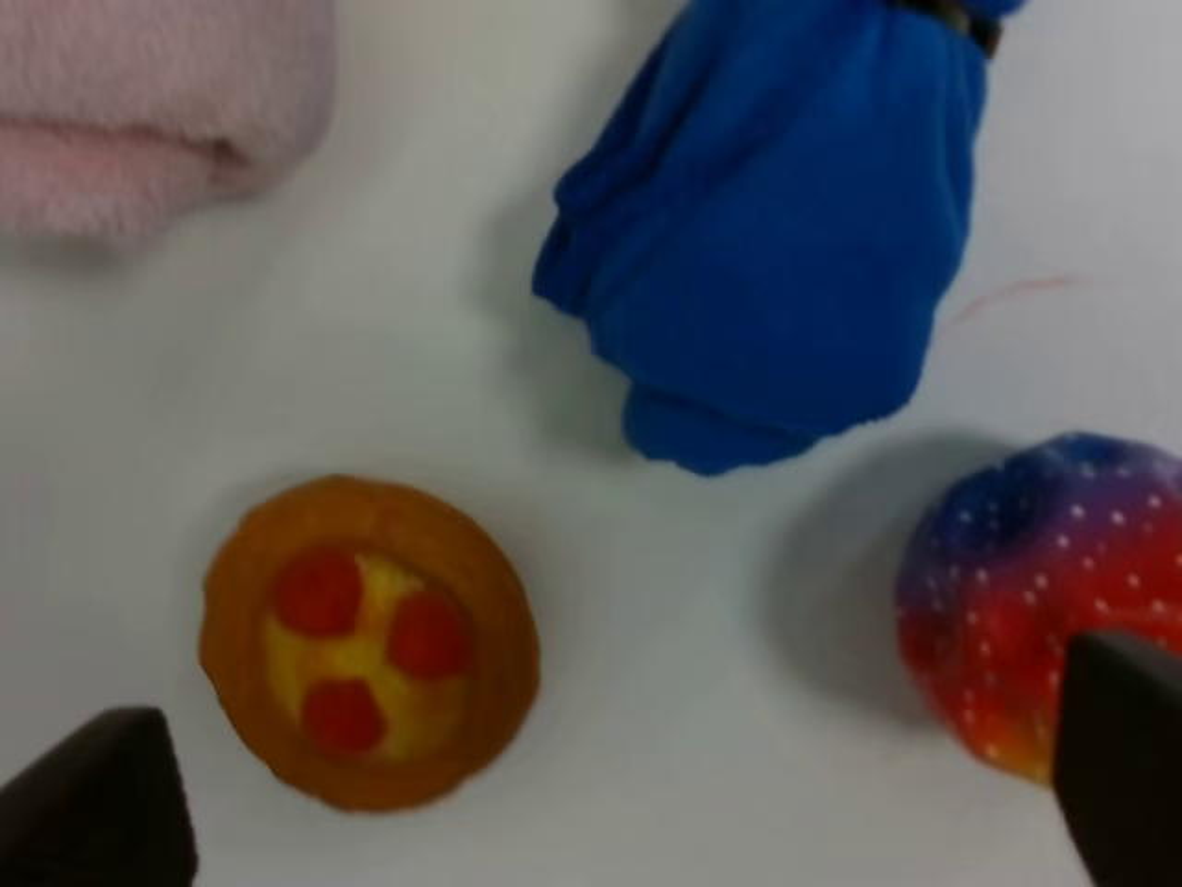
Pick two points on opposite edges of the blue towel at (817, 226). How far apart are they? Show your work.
True size ≈ 7.0 cm
Opposite edges: (572, 167), (958, 261)
Apparent size = √((958 − 572)² + (261 − 167)²) = 397 px
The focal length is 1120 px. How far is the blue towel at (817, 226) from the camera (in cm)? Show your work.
Depth = focal length × true size ÷ apparent size = 1120 × 7.0 ÷ 397 = 19.7 cm
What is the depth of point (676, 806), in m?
0.269
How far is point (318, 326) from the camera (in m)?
0.258
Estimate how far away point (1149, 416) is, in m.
0.238
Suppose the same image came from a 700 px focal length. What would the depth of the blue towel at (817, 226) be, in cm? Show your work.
Depth = focal length × true size ÷ apparent size = 700 × 7.0 ÷ 397 = 12.3 cm
